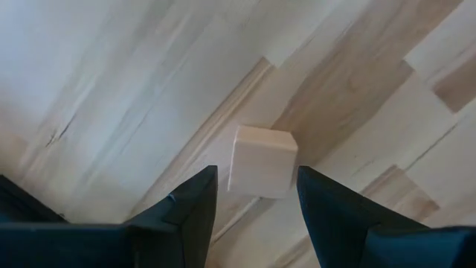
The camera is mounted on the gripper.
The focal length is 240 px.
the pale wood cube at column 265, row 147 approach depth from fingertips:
1 cm
